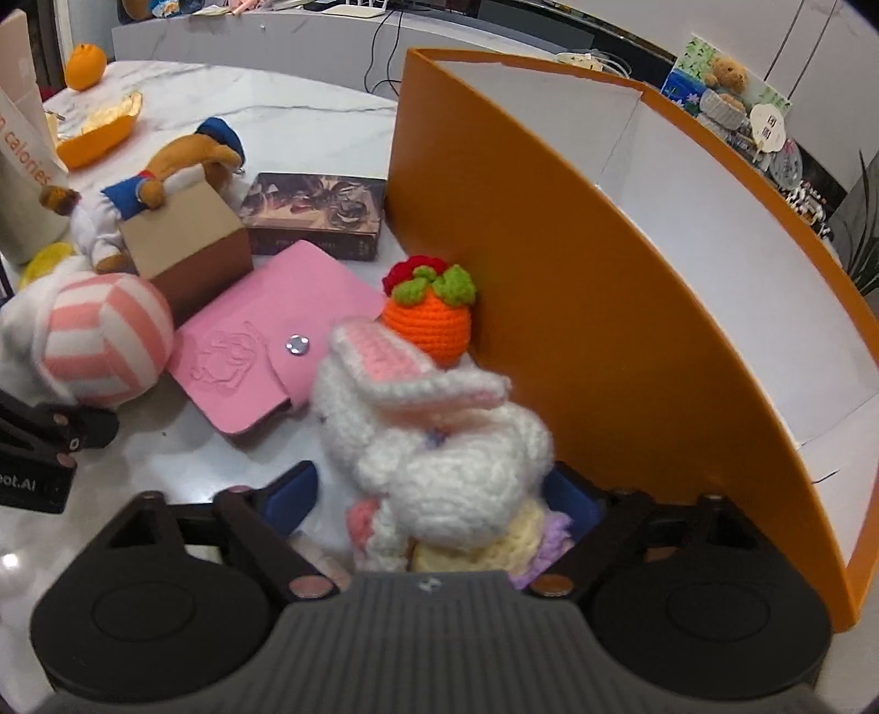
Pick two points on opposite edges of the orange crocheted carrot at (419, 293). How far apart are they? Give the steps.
Physical span ~ 4.7 cm
Edges: (389, 271), (471, 331)
Span in the image = sqrt((471 - 389)**2 + (331 - 271)**2) = 102 px
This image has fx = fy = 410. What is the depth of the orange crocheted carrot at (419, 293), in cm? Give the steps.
Depth = focal length * physical span / span in the image = 410 * 4.7 / 102 = 18.9 cm
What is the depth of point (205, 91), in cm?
34.7
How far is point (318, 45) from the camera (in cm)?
103.8
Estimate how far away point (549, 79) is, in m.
0.199
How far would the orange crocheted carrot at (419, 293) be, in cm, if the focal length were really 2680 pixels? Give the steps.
Depth = focal length * physical span / span in the image = 2680 * 4.7 / 102 = 123.5 cm
